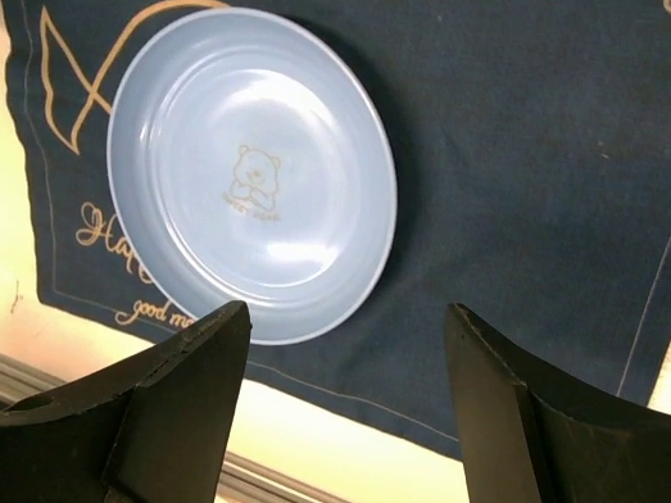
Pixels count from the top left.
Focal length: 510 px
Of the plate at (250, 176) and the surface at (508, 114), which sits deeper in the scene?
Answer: the plate at (250, 176)
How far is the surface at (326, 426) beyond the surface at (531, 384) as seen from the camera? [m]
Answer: ~0.278 meters
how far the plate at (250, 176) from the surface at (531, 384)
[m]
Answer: ~0.264 meters
